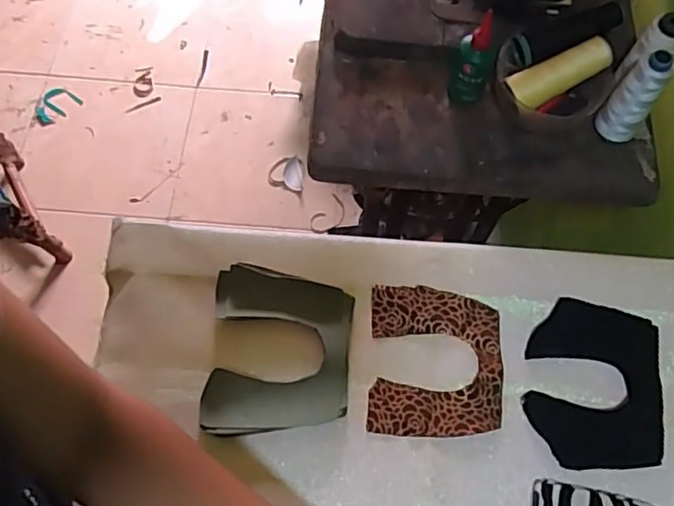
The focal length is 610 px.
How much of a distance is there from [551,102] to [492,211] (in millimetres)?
479

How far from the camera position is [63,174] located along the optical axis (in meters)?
1.548

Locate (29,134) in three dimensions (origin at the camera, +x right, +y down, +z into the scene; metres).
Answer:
(-0.810, -0.312, 1.597)

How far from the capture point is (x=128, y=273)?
59.7cm

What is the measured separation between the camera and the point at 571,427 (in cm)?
54.8

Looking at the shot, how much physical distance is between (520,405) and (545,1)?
504mm

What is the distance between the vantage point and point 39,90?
165.8cm

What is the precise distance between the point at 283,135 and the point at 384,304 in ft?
3.582

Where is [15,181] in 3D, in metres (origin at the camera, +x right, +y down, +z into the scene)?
(-0.778, -0.174, 1.463)

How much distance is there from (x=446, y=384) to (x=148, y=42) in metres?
1.520

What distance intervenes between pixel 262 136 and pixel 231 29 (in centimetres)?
40.7

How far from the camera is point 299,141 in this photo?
1594mm

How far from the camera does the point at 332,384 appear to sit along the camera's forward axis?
1.833ft

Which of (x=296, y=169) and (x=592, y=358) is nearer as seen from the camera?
(x=592, y=358)

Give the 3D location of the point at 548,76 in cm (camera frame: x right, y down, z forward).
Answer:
(22.9, -19.0, 65.5)

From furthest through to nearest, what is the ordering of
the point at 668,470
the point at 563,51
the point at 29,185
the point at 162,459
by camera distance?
1. the point at 29,185
2. the point at 563,51
3. the point at 668,470
4. the point at 162,459

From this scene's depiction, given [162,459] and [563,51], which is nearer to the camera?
[162,459]

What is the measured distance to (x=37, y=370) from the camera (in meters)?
0.311

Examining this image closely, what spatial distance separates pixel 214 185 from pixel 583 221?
2.965 ft

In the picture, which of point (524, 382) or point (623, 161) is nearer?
point (524, 382)

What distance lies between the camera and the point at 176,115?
5.336 ft

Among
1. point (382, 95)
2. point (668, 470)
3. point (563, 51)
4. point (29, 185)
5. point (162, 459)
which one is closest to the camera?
point (162, 459)

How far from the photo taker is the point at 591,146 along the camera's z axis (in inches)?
27.00
